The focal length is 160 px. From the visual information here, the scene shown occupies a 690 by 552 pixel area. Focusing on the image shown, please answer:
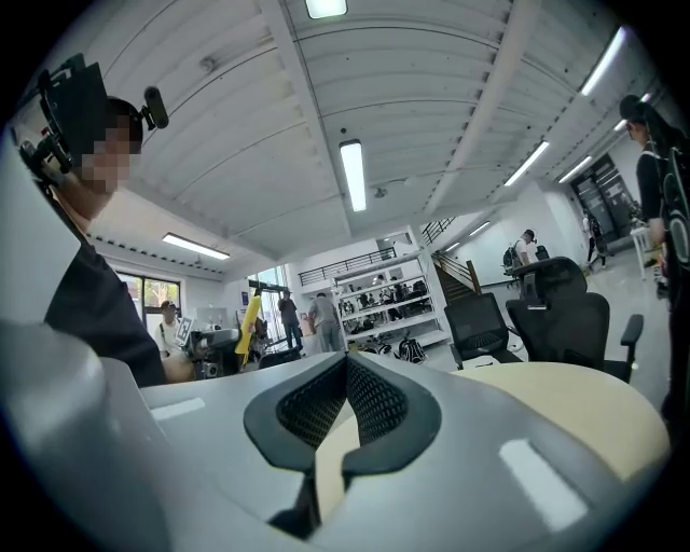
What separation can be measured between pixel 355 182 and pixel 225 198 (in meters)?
1.701

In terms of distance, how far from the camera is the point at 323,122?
1237 millimetres

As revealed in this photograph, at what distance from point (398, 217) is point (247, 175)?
125.34 inches

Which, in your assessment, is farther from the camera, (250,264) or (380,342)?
(250,264)

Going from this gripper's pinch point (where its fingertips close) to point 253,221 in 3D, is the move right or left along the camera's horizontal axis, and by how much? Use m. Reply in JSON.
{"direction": "left", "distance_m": 1.546}

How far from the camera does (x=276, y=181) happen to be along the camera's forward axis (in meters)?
1.815

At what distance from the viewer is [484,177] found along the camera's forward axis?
2.479 metres

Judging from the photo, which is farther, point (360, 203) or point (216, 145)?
point (360, 203)

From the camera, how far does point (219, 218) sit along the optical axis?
80.32 inches

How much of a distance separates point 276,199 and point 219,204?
0.809 meters

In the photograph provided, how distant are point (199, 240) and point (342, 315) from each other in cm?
300.7

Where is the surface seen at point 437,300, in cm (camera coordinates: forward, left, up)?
(302.0, -181.6, -59.5)

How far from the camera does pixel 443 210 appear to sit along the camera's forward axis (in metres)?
3.493

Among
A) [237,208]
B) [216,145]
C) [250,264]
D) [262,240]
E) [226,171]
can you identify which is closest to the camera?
[216,145]

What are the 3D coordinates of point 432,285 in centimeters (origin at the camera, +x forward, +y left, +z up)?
(310.3, -175.3, -29.3)

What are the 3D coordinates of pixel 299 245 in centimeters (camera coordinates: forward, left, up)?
(374.8, 114.2, 61.0)

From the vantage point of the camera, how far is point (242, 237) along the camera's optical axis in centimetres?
267.0

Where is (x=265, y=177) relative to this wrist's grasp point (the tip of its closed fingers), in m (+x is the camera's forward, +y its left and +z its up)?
(1.583, 0.979, 1.186)

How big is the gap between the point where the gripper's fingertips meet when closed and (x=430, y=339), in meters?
3.432

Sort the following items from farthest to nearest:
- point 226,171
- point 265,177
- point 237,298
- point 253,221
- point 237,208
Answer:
1. point 237,298
2. point 253,221
3. point 237,208
4. point 265,177
5. point 226,171

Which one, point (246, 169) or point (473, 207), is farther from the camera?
point (473, 207)

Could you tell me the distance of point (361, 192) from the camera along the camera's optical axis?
192.6cm

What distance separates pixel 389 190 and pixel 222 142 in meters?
2.449

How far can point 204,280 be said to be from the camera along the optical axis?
336.8cm

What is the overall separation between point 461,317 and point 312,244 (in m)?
3.371

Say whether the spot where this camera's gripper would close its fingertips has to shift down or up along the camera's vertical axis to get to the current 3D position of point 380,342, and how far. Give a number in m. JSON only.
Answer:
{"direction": "down", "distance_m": 1.206}

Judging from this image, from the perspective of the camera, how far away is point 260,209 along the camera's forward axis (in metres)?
2.222
